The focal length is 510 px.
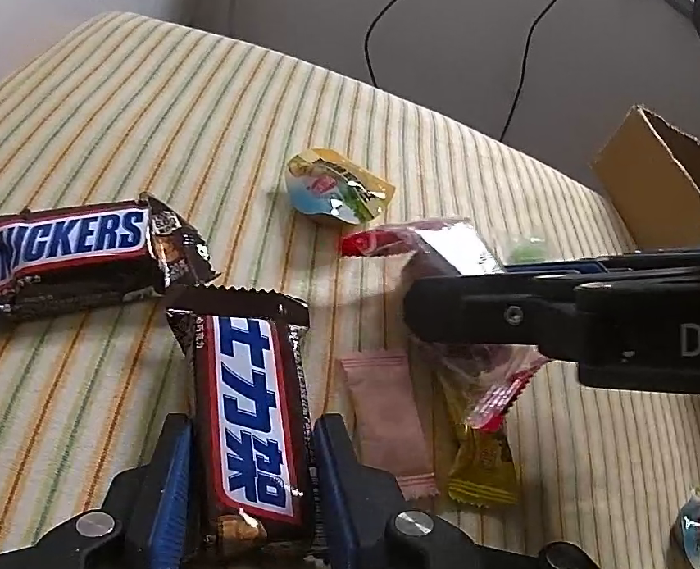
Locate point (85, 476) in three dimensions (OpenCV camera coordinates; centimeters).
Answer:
(-6.2, 4.7, 10.3)

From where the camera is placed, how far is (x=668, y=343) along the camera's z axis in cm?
7.5

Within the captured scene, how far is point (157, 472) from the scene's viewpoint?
8.8cm

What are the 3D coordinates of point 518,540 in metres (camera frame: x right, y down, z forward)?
(0.057, 0.080, 0.141)

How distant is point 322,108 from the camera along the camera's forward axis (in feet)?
0.800

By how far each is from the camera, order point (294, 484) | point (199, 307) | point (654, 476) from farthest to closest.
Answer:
point (654, 476) > point (199, 307) > point (294, 484)

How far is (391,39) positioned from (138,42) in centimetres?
38.6

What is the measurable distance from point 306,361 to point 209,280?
0.038m

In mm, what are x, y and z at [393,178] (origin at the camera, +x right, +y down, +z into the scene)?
(21, -49, 229)

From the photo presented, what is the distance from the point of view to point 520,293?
0.120m

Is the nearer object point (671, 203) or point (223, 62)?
point (223, 62)

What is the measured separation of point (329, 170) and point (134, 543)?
148 mm

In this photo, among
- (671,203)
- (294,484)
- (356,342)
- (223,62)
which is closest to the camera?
(294,484)

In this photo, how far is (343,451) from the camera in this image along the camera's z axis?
10.5 cm

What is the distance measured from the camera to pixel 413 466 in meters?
0.138

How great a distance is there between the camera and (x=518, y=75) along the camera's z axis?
0.571 metres

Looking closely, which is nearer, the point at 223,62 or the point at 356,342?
the point at 356,342

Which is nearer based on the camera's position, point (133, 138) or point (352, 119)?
point (133, 138)

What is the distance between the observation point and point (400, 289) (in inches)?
7.29

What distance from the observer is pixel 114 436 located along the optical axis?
11.3 cm

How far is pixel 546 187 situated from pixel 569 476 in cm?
18.2

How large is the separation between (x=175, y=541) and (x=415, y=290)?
3.76 inches
